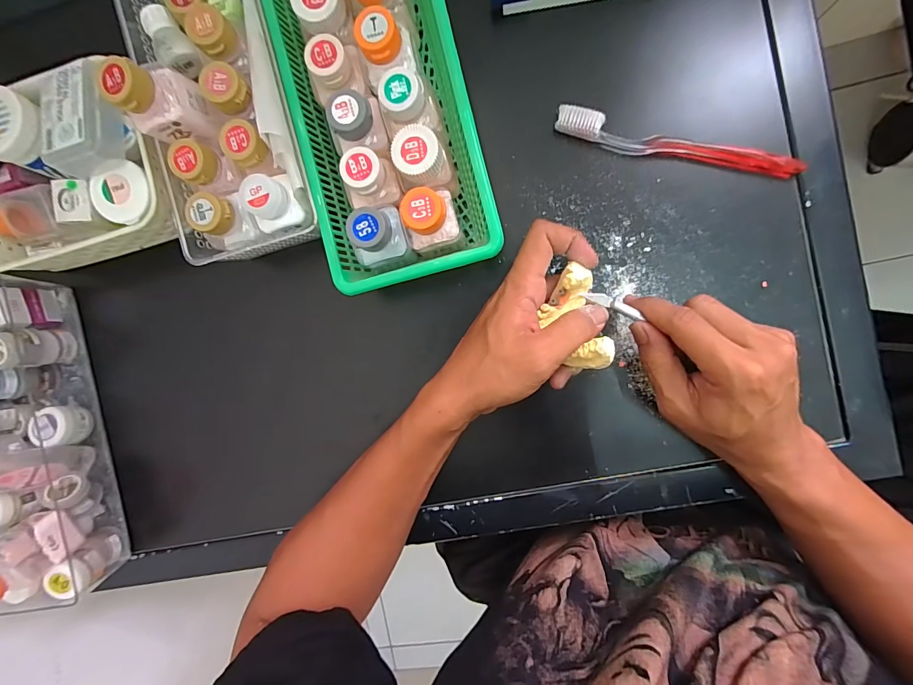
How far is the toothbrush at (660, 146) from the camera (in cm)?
31.9
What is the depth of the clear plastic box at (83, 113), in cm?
31.4
